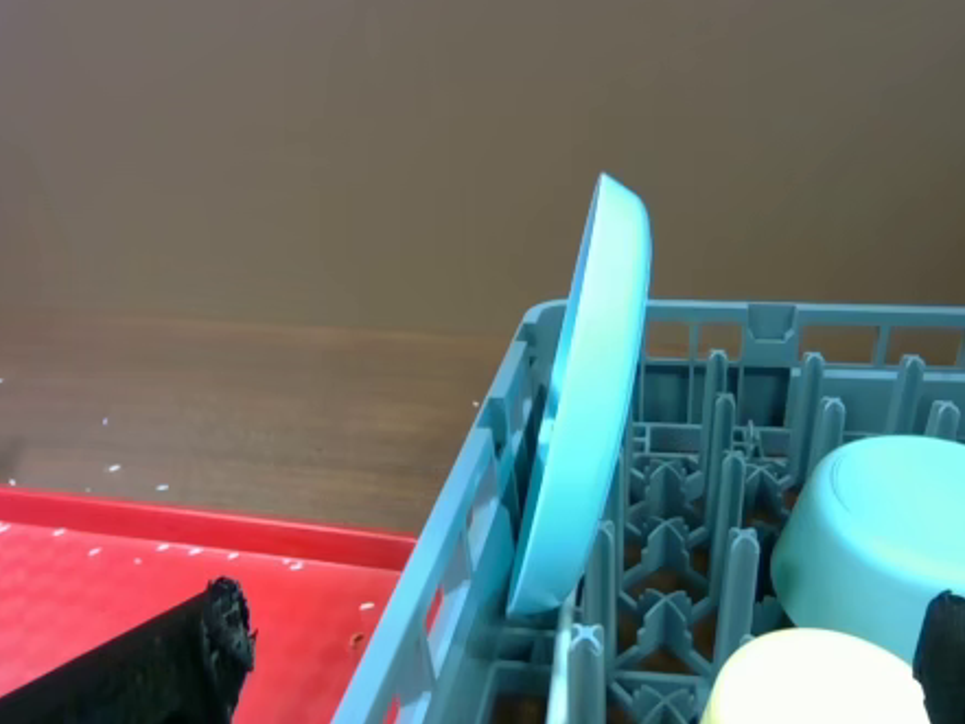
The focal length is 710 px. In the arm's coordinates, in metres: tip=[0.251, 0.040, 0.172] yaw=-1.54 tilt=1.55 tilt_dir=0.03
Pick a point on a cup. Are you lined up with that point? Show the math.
Cup: pixel (819, 698)
Spot straight below the gripper: below the image
Error right in the image ≈ 0.053 m
Error up in the image ≈ 0.043 m
Image right, in the arm's axes = (cos(yaw), sin(yaw)) = (cos(-1.54), sin(-1.54)) = (0.031, -1.000)
Image up, in the arm's axes = (-sin(yaw), cos(yaw)) = (1.000, 0.031)
Move = error right × image right + error up × image up = 0.053 × (0.031, -1.000) + 0.043 × (1.000, 0.031) = (0.045, -0.052) m
Goal = tip + move = (0.251, 0.040) + (0.045, -0.052) = (0.296, -0.012) m
Distance to move = √(0.045² + (-0.052)²) = 0.069 m
Lined up (within 0.02 m)? 0.069 ≥ 0.02, so no
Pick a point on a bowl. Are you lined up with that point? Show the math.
Bowl: pixel (939, 532)
Spot straight below the gripper: below the image
Error right in the image ≈ 0.126 m
Error up in the image ≈ 0.134 m
Image right, in the arm's axes = (cos(yaw), sin(yaw)) = (cos(-1.54), sin(-1.54)) = (0.031, -1.000)
Image up, in the arm's axes = (-sin(yaw), cos(yaw)) = (1.000, 0.031)
Move = error right × image right + error up × image up = 0.126 × (0.031, -1.000) + 0.134 × (1.000, 0.031) = (0.138, -0.122) m
Goal = tip + move = (0.251, 0.040) + (0.138, -0.122) = (0.389, -0.082) m
Distance to move = √(0.138² + (-0.122)²) = 0.184 m
Lined up (within 0.02 m)? 0.184 ≥ 0.02, so no
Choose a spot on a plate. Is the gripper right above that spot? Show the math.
Plate: pixel (594, 392)
Spot straight below the gripper: below the image
Error right in the image ≈ 0.002 m
Error up in the image ≈ 0.101 m
Image right, in the arm's axes = (cos(yaw), sin(yaw)) = (cos(-1.54), sin(-1.54)) = (0.031, -1.000)
Image up, in the arm's axes = (-sin(yaw), cos(yaw)) = (1.000, 0.031)
Move = error right × image right + error up × image up = 0.002 × (0.031, -1.000) + 0.101 × (1.000, 0.031) = (0.101, 0.001) m
Goal = tip + move = (0.251, 0.040) + (0.101, 0.001) = (0.352, 0.041) m
Distance to move = √(0.101² + 0.001²) = 0.101 m
Lined up (within 0.02 m)? 0.101 ≥ 0.02, so no
